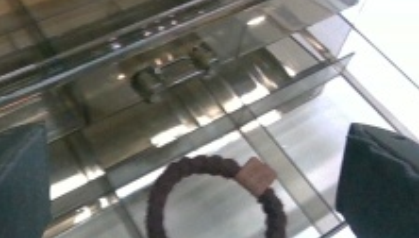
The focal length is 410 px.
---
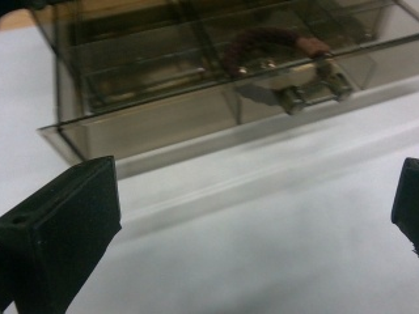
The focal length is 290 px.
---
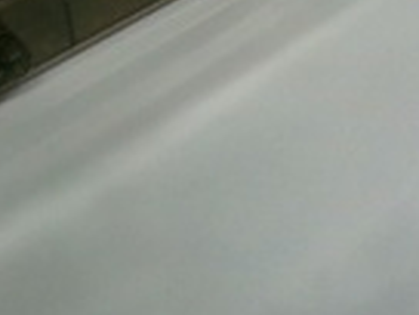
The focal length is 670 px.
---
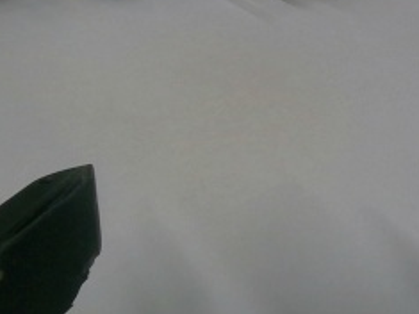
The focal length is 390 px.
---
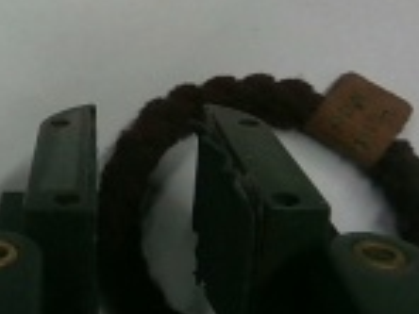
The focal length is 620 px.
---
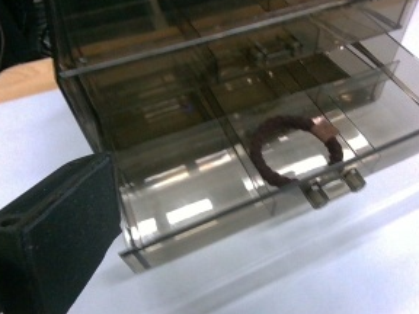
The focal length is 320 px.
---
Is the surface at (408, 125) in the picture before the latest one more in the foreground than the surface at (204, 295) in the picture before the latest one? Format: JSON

{"value": false}

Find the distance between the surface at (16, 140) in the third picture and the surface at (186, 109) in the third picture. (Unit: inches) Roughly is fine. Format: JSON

{"value_in": 2}

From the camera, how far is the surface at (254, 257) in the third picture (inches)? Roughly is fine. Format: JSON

{"value_in": 7}

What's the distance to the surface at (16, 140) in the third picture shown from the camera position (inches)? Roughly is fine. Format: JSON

{"value_in": 8}

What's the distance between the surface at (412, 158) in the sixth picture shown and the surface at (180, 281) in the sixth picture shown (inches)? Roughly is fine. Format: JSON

{"value_in": 8}

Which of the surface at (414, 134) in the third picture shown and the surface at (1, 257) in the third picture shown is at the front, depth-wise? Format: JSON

{"value": "surface at (1, 257) in the third picture shown"}

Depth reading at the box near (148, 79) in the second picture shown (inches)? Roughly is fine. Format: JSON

{"value_in": 8}

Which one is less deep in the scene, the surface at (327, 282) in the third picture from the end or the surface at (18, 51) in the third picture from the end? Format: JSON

{"value": "surface at (327, 282) in the third picture from the end"}

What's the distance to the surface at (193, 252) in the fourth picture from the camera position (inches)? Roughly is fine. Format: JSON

{"value_in": 6}

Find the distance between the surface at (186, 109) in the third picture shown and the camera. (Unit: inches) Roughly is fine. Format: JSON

{"value_in": 8}

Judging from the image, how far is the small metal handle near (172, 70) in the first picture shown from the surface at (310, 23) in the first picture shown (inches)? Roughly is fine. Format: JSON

{"value_in": 3}

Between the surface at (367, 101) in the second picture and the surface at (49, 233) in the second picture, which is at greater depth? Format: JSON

{"value": "surface at (367, 101) in the second picture"}

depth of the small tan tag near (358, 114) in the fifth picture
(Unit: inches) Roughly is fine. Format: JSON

{"value_in": 5}

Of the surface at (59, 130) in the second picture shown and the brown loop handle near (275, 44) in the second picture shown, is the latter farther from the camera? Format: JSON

{"value": true}

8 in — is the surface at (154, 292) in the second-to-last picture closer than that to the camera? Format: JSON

{"value": true}

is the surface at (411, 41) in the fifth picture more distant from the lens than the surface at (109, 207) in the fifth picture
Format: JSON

{"value": true}

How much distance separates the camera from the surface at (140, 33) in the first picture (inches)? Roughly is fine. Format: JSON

{"value_in": 6}

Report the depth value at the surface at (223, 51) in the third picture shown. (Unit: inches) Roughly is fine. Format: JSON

{"value_in": 9}

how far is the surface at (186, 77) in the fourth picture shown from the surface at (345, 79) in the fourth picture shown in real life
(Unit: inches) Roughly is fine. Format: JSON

{"value_in": 4}

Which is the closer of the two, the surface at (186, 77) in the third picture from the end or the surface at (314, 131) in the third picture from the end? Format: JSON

{"value": "surface at (314, 131) in the third picture from the end"}

